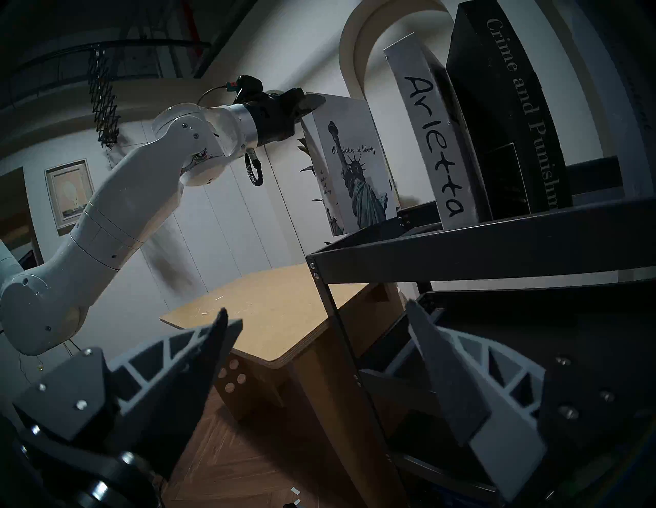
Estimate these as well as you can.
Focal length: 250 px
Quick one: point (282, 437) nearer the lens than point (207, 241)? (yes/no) Yes.
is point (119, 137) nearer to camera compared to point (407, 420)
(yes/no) No.
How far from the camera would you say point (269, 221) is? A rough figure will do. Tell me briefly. 2.7 meters or so.
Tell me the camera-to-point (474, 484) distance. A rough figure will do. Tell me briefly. It's about 0.4 meters away.
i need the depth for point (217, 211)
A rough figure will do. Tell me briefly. 2.6 meters or so.
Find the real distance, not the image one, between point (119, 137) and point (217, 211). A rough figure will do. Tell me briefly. Estimated: 1.2 meters.
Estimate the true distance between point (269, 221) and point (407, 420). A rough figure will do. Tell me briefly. Somewhere around 2.4 meters.
